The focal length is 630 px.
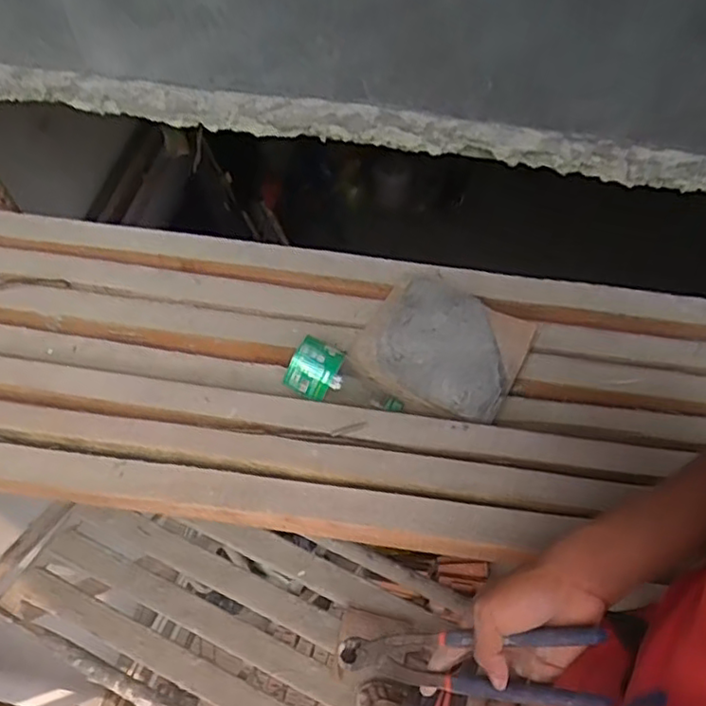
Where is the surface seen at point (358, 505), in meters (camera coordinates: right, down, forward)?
(0.006, 0.144, 0.570)

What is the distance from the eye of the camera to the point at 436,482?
58.8 cm

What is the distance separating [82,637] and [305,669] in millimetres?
486

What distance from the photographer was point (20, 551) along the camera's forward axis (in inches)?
58.38

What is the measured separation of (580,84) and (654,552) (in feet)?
2.14

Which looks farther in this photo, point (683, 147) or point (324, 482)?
point (683, 147)

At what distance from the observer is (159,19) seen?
2.893 feet

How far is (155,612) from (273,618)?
261 mm

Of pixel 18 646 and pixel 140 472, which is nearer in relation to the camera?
pixel 140 472

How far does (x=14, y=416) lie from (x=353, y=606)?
883 millimetres

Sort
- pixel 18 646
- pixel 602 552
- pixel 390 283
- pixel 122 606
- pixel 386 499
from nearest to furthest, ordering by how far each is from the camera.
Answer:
pixel 602 552 < pixel 386 499 < pixel 390 283 < pixel 122 606 < pixel 18 646

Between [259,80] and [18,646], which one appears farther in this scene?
[18,646]

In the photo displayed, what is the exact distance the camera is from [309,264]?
2.563 ft

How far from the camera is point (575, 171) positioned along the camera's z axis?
2.970 ft

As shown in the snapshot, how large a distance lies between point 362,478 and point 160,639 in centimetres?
96.3

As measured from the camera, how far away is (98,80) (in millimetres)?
981

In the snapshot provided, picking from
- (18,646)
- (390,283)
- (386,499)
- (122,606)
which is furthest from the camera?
(18,646)

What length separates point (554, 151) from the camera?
2.887 ft

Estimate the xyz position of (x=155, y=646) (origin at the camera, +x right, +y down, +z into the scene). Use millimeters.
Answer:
(-424, 635, 1286)

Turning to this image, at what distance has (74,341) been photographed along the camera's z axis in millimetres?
754

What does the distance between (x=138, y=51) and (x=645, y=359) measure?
744 millimetres

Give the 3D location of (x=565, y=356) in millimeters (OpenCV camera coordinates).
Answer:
(234, 10, 699)

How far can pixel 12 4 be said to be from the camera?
0.92 metres
